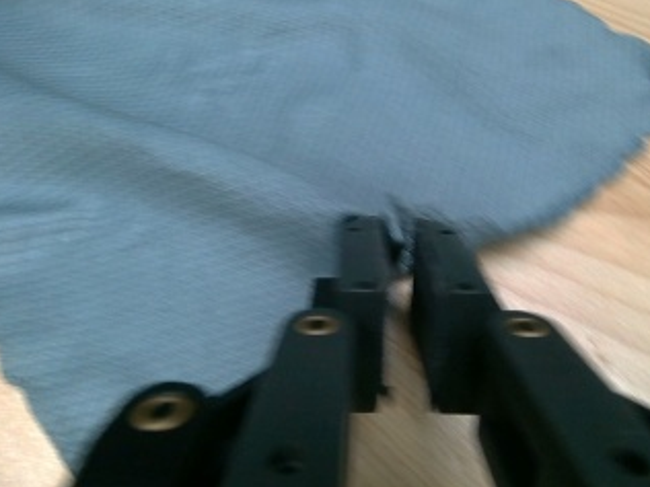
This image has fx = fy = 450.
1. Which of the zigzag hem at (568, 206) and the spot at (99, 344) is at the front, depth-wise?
spot at (99, 344)
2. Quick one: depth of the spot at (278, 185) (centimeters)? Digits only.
11.9
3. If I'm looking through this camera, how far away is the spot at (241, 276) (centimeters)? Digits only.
10.6
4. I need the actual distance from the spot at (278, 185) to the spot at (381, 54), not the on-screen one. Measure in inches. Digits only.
2.6
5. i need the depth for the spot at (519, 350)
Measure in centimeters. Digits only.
6.4
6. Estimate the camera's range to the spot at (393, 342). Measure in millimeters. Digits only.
97
